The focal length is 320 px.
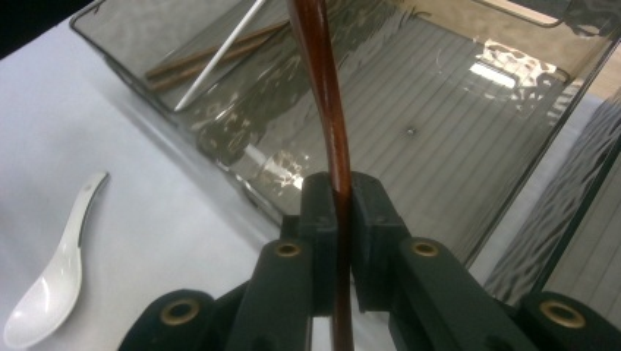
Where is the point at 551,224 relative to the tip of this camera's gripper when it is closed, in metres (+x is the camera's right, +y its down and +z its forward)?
(0.117, 0.019, 0.053)

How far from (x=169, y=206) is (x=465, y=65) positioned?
282 mm

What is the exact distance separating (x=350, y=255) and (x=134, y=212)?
0.743 feet

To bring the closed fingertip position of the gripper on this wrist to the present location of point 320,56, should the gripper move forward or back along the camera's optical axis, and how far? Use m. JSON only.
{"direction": "back", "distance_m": 0.036}

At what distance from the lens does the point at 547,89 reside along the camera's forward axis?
262 millimetres

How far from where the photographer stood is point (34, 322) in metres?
0.225

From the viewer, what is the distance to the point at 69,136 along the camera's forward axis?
0.298 metres

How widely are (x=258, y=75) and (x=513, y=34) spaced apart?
0.223 metres

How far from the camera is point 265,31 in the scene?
321 mm

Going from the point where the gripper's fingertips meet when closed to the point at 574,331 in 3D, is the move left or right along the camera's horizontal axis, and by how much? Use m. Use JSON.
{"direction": "right", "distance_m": 0.033}

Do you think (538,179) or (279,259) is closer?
(279,259)

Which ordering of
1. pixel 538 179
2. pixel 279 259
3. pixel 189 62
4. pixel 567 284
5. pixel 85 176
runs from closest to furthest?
pixel 279 259 < pixel 567 284 < pixel 538 179 < pixel 85 176 < pixel 189 62

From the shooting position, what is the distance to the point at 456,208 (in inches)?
8.91

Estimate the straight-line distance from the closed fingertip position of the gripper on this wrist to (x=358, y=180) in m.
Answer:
0.018

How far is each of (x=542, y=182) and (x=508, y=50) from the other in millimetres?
129

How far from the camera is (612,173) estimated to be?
0.731 feet

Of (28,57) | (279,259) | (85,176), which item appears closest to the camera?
(279,259)

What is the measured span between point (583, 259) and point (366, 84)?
7.94 inches

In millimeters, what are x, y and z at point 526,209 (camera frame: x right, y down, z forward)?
(151, 24, 220)

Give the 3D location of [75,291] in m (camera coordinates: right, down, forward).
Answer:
(-0.170, 0.085, 0.229)

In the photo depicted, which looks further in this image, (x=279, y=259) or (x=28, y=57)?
(x=28, y=57)

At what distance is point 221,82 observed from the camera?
0.679 feet

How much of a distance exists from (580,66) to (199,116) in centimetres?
29.6

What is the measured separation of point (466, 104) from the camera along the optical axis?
0.869 ft

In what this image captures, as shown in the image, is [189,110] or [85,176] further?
[85,176]

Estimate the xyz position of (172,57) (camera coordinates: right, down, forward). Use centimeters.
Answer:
(-14.3, -12.2, 32.8)

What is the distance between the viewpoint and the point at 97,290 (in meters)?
0.230
